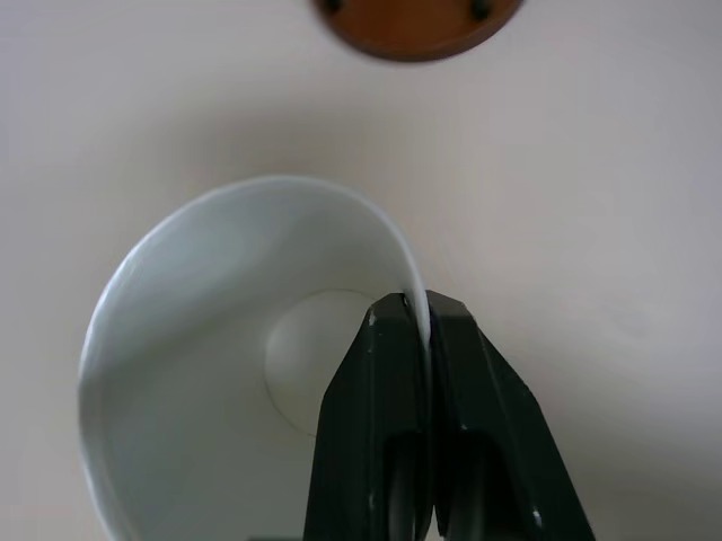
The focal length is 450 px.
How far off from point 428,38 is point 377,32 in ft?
0.075

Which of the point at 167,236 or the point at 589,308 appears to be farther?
the point at 589,308

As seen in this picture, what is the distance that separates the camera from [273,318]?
0.136 metres

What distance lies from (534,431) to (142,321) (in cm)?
7.6

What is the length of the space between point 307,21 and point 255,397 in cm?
17.3

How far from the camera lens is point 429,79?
0.631 ft

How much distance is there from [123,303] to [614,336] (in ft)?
0.531

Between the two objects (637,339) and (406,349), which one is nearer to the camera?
(406,349)

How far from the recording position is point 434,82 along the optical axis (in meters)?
0.192

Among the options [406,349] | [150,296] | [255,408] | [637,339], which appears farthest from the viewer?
[637,339]

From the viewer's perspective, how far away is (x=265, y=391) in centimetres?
13.8

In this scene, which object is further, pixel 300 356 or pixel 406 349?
pixel 300 356

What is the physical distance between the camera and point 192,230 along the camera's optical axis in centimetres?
8.9

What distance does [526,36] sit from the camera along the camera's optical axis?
18.7 centimetres

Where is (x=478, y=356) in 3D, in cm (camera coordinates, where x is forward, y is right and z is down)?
(6.7, 1.8, 1.3)

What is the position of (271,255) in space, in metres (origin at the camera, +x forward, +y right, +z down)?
(0.106, -0.022, -0.004)

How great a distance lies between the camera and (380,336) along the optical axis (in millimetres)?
70

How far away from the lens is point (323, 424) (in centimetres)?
6.3

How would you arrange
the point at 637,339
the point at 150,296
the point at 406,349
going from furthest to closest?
the point at 637,339
the point at 150,296
the point at 406,349

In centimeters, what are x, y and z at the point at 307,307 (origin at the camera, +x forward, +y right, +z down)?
(14.0, -1.7, 1.1)

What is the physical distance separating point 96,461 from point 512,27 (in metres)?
0.211

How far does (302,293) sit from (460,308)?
6.8 centimetres

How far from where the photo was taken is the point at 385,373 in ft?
0.211
